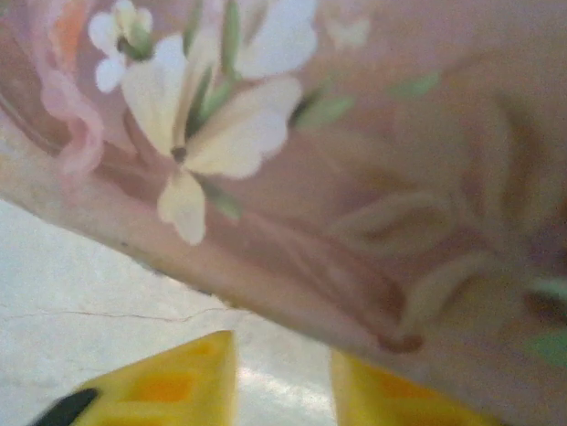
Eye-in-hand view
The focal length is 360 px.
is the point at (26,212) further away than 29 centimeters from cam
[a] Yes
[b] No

b

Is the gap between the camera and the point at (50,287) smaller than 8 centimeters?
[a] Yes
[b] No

b

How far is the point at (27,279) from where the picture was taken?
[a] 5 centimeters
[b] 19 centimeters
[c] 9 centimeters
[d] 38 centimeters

b

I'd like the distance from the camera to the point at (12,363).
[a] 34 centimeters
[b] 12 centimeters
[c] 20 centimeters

c

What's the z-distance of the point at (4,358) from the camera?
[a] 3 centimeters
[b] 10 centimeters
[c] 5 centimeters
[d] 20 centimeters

d

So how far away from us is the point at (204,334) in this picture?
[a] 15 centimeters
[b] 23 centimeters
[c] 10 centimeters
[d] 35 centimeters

a

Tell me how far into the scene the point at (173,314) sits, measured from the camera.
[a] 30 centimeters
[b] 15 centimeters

b

